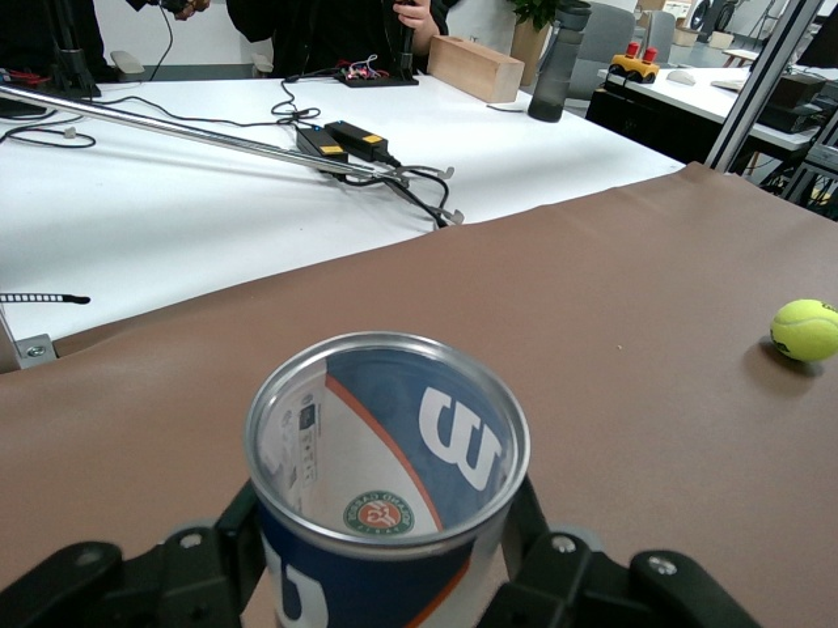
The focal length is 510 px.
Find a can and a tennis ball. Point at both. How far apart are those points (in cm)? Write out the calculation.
Can: pixel (388, 444), depth ~ 18.1 cm
Tennis ball: pixel (804, 326), depth ~ 53.3 cm
Gap across the image ~ 41.9 cm
Depth gap = 53.3 - 18.1 = 35.2 cm
Straight-line distance = sqrt(gap across the image**2 + depth gap**2) = sqrt(41.9**2 + 35.2**2) = 54.7 cm
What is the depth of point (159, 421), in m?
0.362
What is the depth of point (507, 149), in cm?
95.2
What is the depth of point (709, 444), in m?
0.437
